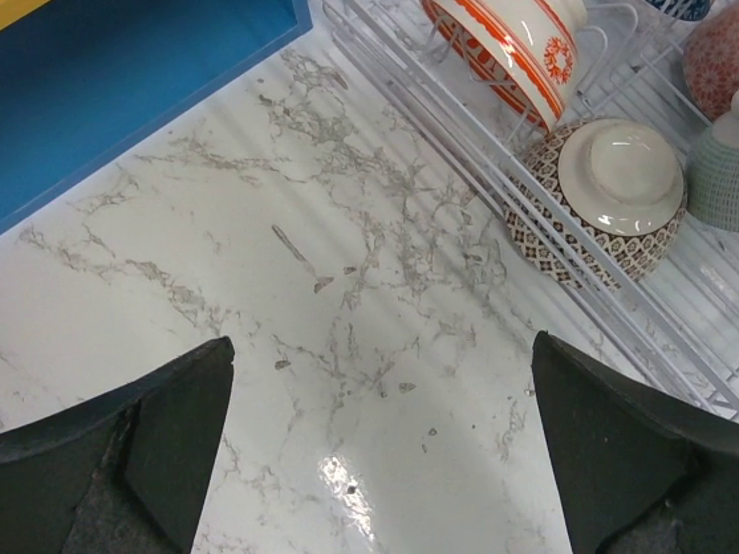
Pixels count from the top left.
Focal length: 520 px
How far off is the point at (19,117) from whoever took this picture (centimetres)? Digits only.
39.7

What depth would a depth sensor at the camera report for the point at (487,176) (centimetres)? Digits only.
37.9

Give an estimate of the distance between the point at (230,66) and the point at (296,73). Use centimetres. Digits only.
5.0

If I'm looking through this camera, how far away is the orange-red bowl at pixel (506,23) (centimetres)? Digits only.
26.4

